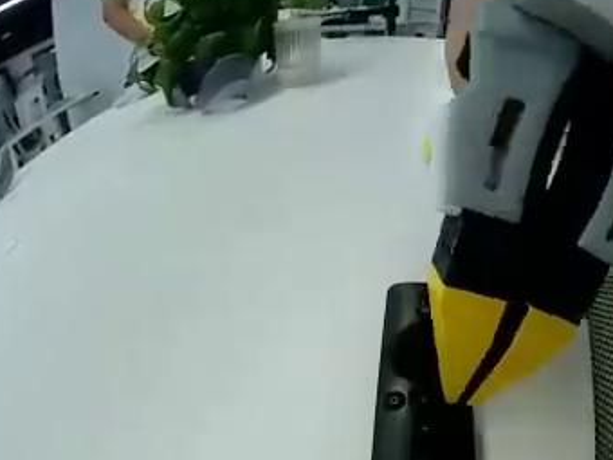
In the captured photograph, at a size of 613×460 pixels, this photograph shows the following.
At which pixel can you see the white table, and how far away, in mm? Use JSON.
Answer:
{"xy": [155, 397], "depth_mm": 165}

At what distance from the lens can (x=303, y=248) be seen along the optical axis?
9.41 inches

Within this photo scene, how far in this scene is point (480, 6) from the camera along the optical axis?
8.1cm

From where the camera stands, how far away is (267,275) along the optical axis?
0.223 metres

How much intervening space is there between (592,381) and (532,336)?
2.74 inches

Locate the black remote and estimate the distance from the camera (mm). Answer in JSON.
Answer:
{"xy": [422, 453], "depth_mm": 107}

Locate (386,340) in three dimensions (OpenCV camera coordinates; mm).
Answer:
(34, 47, 156)

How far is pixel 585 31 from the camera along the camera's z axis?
0.071 meters

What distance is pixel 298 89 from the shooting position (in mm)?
629

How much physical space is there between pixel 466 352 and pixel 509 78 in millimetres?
83

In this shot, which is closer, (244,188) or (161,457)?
(161,457)

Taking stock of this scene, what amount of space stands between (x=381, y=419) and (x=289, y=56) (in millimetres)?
639

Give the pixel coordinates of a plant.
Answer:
[219,22]

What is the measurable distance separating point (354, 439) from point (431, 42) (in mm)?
1370

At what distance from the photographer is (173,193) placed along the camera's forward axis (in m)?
0.350

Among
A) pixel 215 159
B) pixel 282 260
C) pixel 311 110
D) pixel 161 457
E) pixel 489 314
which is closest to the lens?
pixel 489 314

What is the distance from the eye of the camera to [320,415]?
142 millimetres

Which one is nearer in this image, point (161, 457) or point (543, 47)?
point (543, 47)

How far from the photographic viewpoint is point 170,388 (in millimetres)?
168

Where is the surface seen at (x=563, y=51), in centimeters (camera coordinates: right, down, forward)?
(6.2, -5.4, 7.9)
